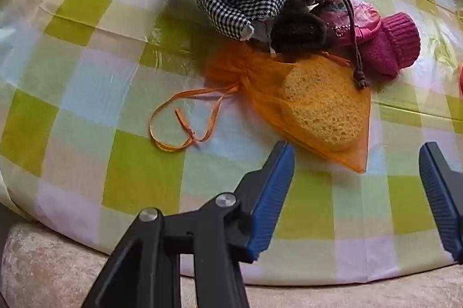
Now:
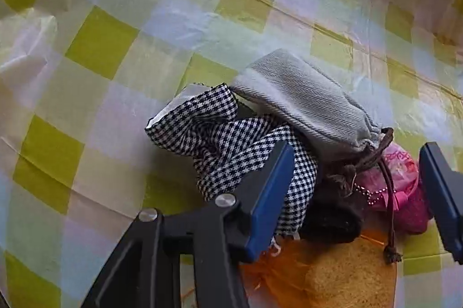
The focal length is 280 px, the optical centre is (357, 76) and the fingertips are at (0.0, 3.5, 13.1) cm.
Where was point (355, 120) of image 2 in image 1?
out of view
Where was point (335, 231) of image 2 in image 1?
[303, 42]
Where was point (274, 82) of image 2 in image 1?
out of view
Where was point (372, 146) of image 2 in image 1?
out of view
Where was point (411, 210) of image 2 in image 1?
[377, 47]
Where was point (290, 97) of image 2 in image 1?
out of view
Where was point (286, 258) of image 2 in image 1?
[261, 62]
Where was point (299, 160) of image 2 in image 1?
out of view
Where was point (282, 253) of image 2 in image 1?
[256, 54]
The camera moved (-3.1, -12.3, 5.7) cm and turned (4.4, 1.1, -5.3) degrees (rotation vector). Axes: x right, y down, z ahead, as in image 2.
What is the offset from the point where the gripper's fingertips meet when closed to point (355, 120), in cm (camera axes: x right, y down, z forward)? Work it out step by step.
Same point in image 1: out of view, so can't triangulate
Depth by eye ≈ 19.2 cm
Right of the camera = (x - centre x) × depth / focal length = (355 - 357) × 19.2 / 280 = -0.1 cm
Down from the camera = (y - centre y) × depth / focal length = (120 - 76) × 19.2 / 280 = 3.0 cm
Offset = (right, down, depth) - fingertips = (-0.1, 3.0, 19.2) - (0.0, 3.5, 13.1) = (-0.1, -0.5, 6.1) cm
Between the fingers? no
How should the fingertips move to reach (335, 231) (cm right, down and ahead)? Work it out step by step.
Same point in image 1: (303, 42)
Lens distortion: too large to triangulate
Depth by eye ≈ 17.0 cm
Right of the camera ≈ -1.5 cm
Down from the camera ≈ 10.6 cm
Offset = (right, down, depth) - fingertips = (-1.5, 10.6, 17.0) - (0.0, 3.5, 13.1) = (-1.5, 7.1, 3.9) cm
Between the fingers? no
